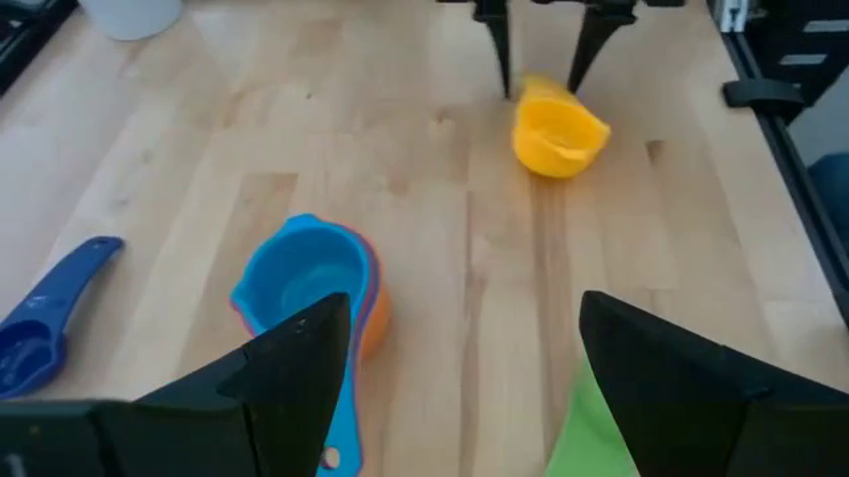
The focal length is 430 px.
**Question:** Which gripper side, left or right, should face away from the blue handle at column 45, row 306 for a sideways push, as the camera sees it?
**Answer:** right

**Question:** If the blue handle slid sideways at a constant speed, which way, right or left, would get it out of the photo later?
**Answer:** right

